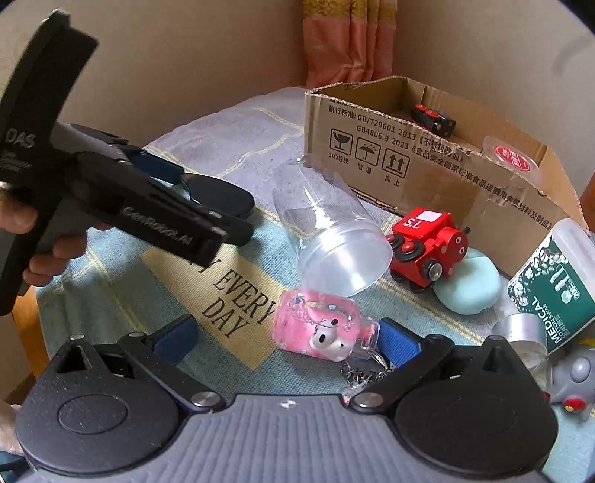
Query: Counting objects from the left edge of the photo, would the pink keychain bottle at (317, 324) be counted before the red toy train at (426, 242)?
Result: yes
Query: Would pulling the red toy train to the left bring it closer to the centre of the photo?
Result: yes
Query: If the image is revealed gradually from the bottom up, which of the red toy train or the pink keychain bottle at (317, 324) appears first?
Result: the pink keychain bottle
